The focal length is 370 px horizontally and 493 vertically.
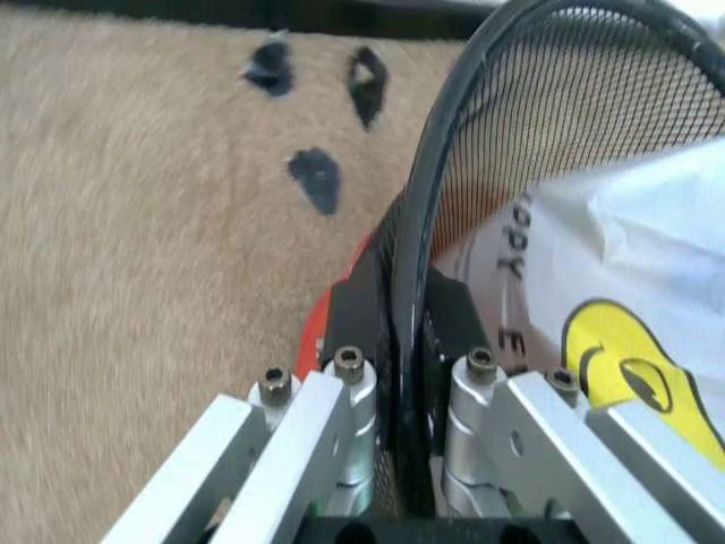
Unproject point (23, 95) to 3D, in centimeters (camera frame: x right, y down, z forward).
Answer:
(-31.6, -12.7, 34.1)

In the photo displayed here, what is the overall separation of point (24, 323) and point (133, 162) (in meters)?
0.139

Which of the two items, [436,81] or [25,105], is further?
[436,81]

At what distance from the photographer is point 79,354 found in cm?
32.3

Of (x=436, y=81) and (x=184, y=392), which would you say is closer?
(x=184, y=392)

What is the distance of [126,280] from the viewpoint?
34.1cm

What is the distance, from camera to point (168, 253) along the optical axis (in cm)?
35.5

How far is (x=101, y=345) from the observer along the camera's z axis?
1.077ft

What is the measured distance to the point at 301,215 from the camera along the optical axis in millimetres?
398

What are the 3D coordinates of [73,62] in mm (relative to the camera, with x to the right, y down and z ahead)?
(-281, -156, 355)

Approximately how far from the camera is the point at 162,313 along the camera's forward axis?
346 mm

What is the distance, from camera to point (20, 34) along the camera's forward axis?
0.346 metres

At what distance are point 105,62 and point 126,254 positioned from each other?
149 millimetres

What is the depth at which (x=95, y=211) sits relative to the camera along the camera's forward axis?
343 millimetres

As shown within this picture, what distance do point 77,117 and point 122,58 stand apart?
62 mm

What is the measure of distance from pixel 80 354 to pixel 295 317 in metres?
0.190

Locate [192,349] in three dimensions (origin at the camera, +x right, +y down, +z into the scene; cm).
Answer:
(-16.0, 5.2, 34.8)

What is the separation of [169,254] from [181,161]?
0.073m

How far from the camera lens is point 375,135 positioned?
1.430 ft

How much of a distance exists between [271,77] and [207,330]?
217mm
